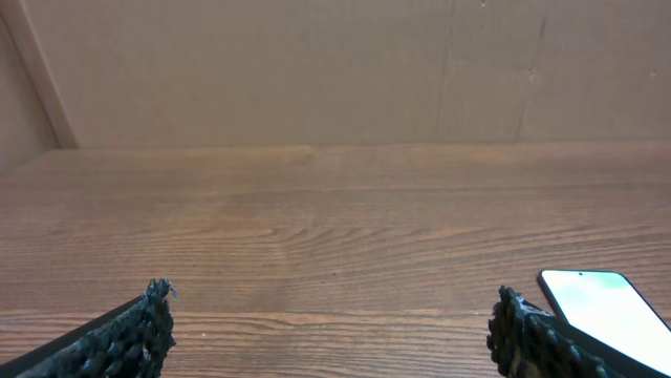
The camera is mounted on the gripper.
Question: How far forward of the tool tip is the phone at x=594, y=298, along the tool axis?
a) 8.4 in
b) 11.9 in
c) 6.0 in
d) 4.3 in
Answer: c

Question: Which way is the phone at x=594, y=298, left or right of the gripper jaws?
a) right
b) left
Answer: a

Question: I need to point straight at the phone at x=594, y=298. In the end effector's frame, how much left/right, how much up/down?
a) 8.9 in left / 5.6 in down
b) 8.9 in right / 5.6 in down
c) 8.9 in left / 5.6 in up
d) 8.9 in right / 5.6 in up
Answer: b

